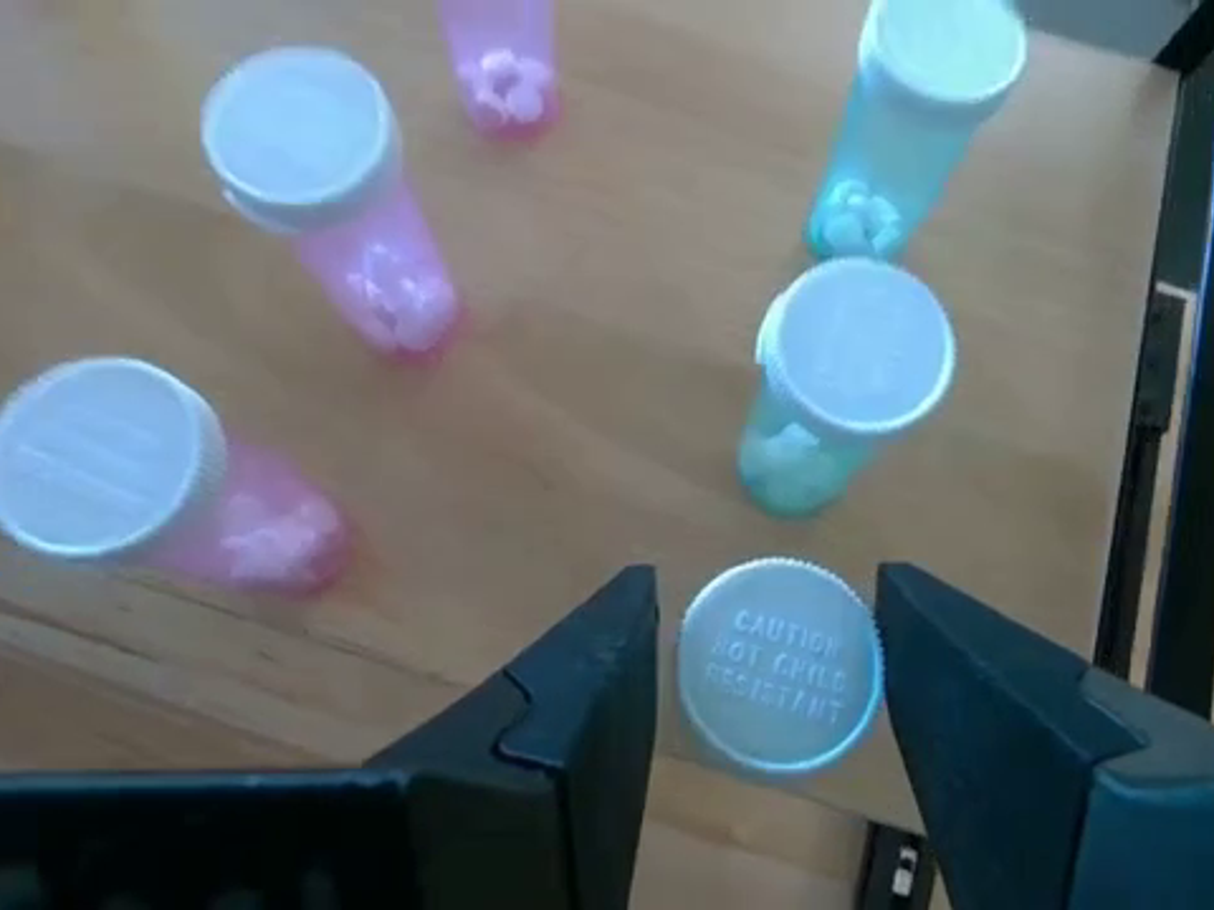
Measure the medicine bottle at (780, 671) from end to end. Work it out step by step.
Actual size ≈ 2.6 cm
Edges: (780, 557), (780, 774)
Size in the image = 774 - 557 = 217 px
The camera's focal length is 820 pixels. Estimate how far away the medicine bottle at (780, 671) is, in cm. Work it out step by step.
Depth = focal length · actual size / size in the image = 820 · 2.6 / 217 = 9.8 cm
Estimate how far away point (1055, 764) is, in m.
0.064
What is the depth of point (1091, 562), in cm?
17.2
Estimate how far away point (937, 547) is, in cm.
17.1
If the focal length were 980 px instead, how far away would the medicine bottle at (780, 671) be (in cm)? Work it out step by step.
Depth = focal length · actual size / size in the image = 980 · 2.6 / 217 = 11.7 cm
